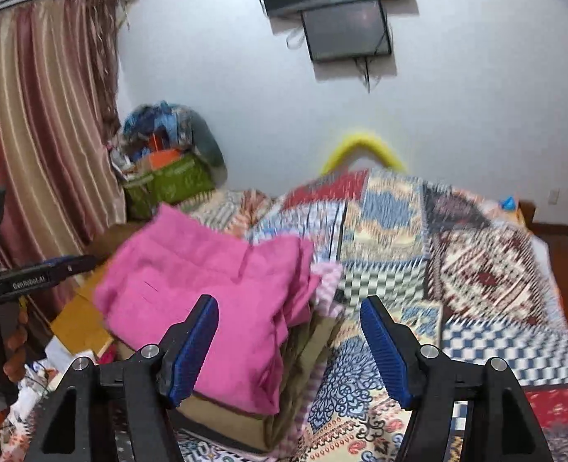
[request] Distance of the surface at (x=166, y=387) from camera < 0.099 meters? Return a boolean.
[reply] True
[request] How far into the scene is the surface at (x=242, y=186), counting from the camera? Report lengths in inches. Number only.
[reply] 67.6
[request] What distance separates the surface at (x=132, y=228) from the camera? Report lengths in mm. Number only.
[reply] 1096
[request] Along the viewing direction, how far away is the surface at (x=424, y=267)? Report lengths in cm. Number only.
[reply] 36.4
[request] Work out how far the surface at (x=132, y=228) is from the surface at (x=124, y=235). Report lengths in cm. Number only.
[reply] 6.4
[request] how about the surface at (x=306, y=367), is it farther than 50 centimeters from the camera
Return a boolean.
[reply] False
